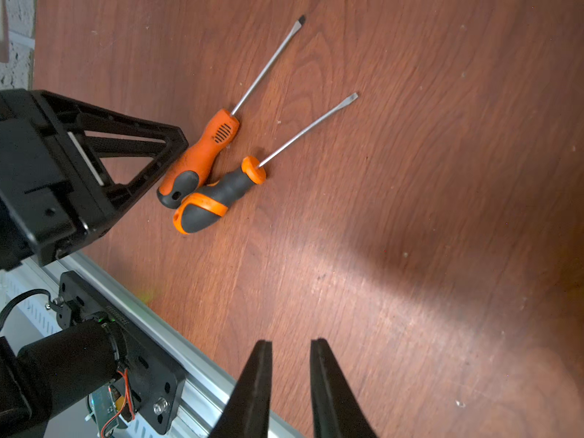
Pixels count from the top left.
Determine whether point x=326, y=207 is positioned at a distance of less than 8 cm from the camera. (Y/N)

N

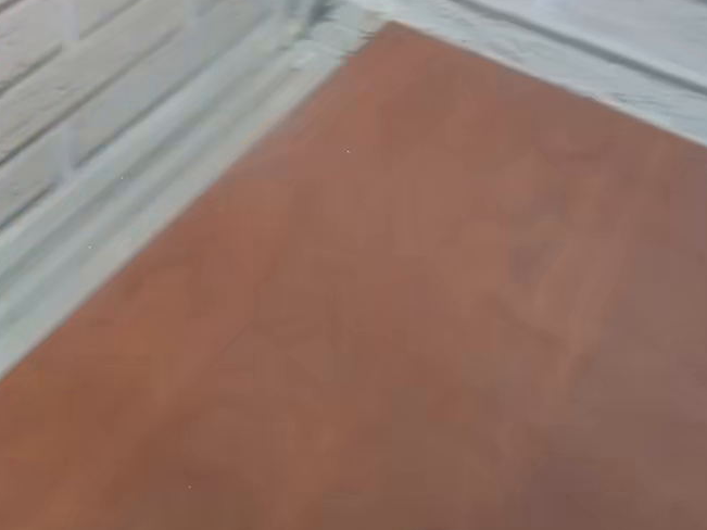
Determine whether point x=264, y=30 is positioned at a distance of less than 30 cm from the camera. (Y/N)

N

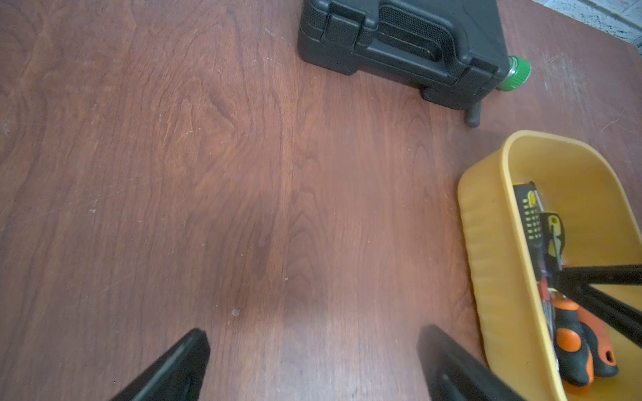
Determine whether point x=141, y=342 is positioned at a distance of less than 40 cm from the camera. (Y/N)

Y

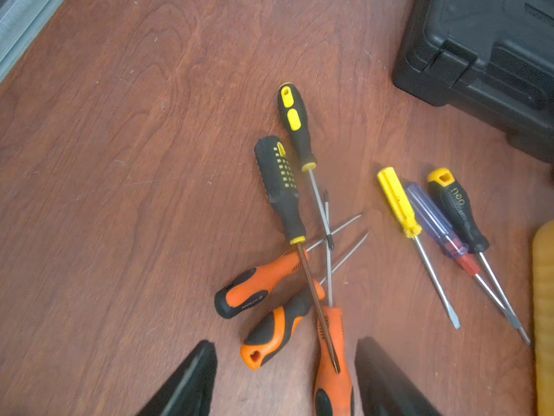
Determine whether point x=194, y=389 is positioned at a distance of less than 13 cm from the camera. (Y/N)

Y

